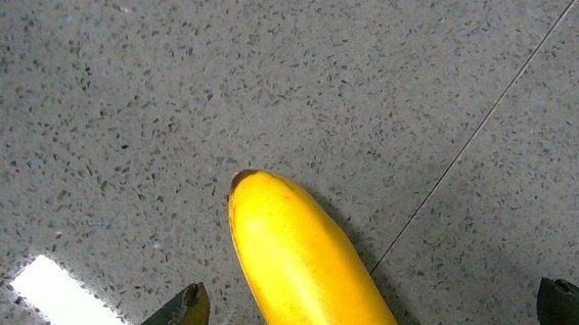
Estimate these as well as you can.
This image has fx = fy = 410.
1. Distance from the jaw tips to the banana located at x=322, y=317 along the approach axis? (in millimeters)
10 mm
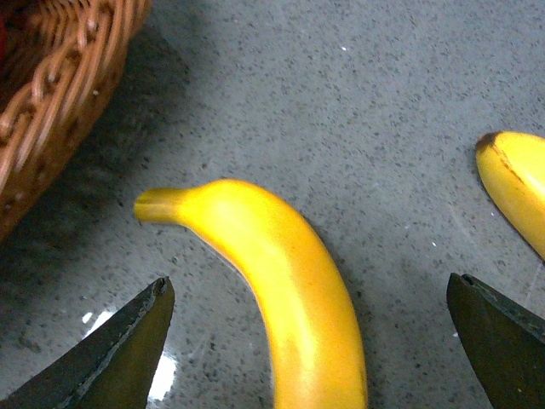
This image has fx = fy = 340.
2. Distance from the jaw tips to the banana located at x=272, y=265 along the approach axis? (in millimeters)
26 mm
